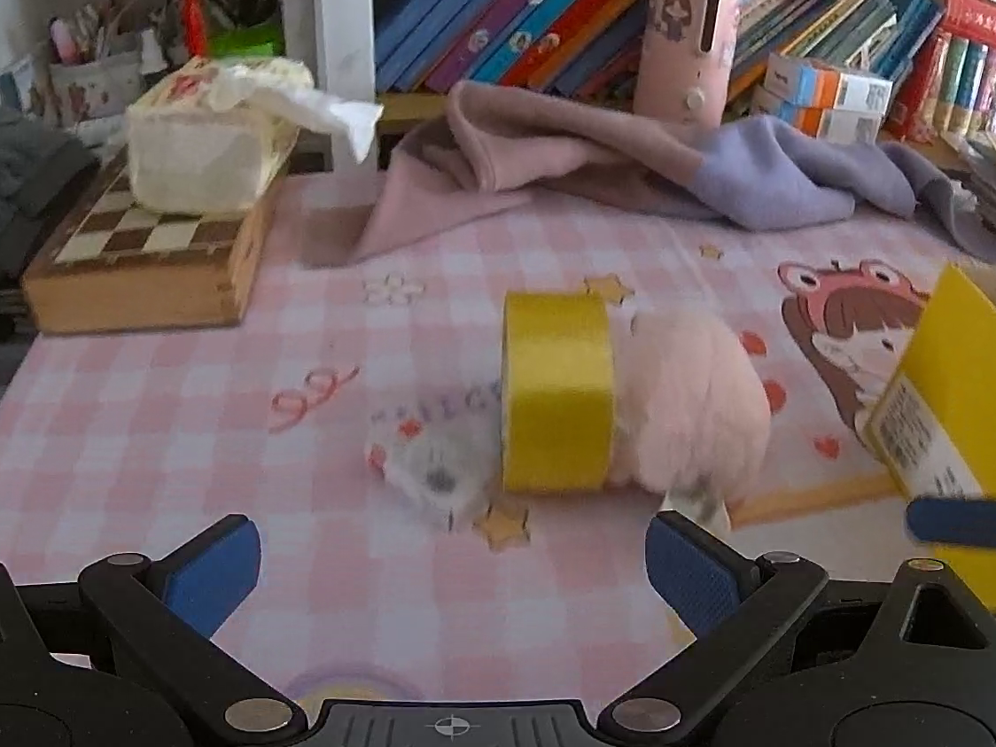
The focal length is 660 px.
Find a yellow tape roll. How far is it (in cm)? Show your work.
Pixel: (555, 392)
Opposite edges: (558, 292), (558, 492)
Apparent size = 492 - 292 = 200 px
Real size ≈ 8.5 cm
Depth = focal length × real size / apparent size = 660 × 8.5 / 200 = 28.1 cm
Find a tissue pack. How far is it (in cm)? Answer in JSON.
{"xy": [204, 150], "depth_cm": 36.4}
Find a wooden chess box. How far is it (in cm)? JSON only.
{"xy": [144, 266], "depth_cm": 35.8}
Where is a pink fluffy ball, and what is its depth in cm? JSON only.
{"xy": [696, 400], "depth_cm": 25.5}
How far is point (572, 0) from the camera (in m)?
0.544
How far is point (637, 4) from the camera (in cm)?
53.9
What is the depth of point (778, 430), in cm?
33.6
